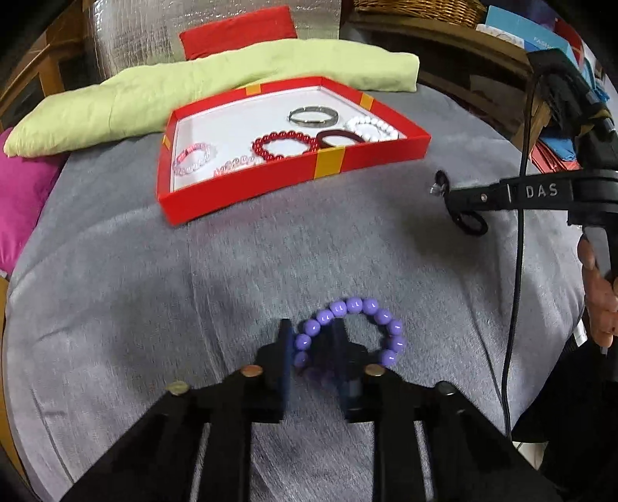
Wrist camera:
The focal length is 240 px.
- Camera-wise, the surface at (225, 302) or the surface at (310, 172), which is closer? Reply in plain English.
- It's the surface at (225, 302).
- i need the depth for the surface at (218, 104)
Use cm. Reply in plain English.
- 30.0 cm or so.
- Is the surface at (204, 164) farther from the camera than the surface at (270, 372), or is it the other way around? Reply in plain English.
- The surface at (204, 164).
- I'm trying to tell which is farther from the camera, the surface at (192, 101) or the surface at (405, 367). Reply in plain English.
- It's the surface at (192, 101).
- Please compute the straight-line distance between the surface at (225, 302) and the surface at (218, 104). Use cm. Reply in plain English.
- 34.1 cm
